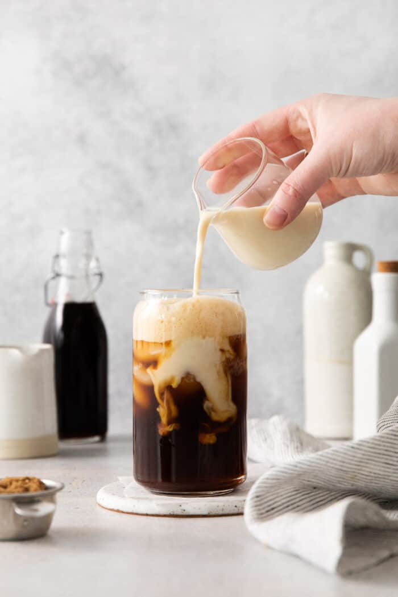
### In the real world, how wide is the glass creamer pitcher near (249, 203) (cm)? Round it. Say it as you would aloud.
Six centimetres

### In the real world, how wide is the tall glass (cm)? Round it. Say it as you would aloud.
Seven centimetres

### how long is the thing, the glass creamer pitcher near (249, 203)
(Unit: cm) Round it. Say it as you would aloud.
Nine centimetres

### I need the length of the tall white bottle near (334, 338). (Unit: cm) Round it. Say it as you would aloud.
Eighteen centimetres

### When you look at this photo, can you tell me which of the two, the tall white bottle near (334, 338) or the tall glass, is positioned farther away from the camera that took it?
The tall white bottle

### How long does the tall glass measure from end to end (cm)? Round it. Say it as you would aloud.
Thirteen centimetres

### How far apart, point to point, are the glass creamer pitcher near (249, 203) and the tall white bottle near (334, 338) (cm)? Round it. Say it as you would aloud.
Thirty-five centimetres

